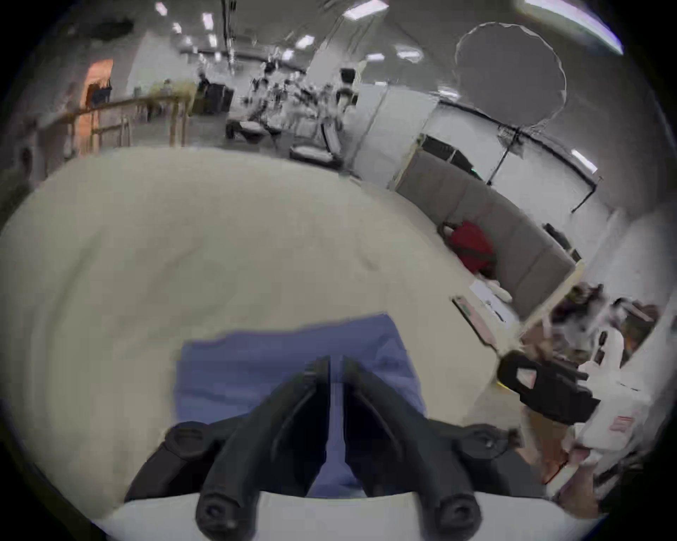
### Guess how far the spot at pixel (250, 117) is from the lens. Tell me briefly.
256.2 centimetres from the camera.

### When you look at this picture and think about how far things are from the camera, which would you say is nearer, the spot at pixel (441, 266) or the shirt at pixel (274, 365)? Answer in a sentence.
That would be the shirt at pixel (274, 365).

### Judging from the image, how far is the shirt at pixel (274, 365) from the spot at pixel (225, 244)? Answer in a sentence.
It's about 20.0 centimetres.

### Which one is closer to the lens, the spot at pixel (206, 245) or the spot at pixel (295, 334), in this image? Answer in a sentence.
I'd say the spot at pixel (295, 334).

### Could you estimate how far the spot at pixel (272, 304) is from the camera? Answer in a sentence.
Its depth is about 24.1 centimetres.

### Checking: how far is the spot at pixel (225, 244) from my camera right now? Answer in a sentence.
The camera is 27.7 centimetres from the spot at pixel (225, 244).

